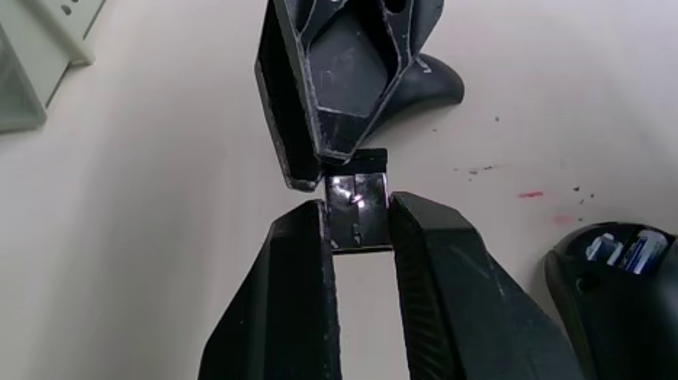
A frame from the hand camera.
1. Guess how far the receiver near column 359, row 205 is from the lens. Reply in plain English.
Seen from the camera, the receiver near column 359, row 205 lies at a depth of 95 millimeters.
